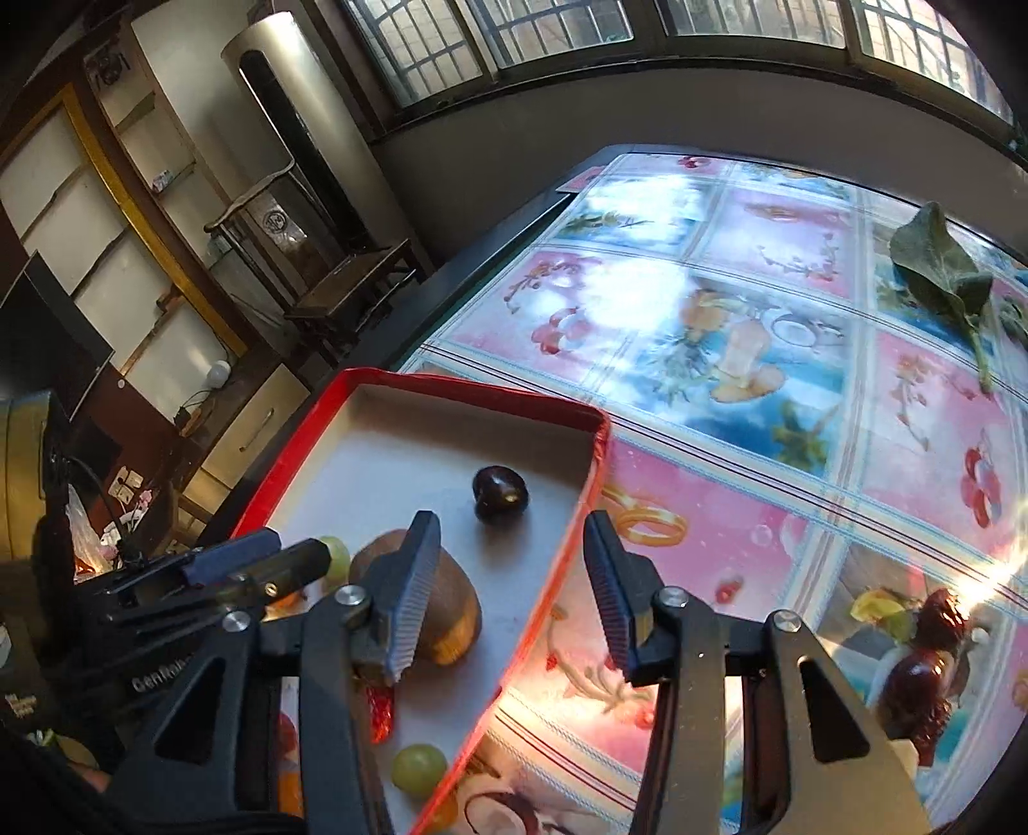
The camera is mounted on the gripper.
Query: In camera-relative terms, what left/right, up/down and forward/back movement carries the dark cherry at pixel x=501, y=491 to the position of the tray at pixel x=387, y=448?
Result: left by 7.3 centimeters, up by 1.4 centimeters, forward by 6.7 centimeters
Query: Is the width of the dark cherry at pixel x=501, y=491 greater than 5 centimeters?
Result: no
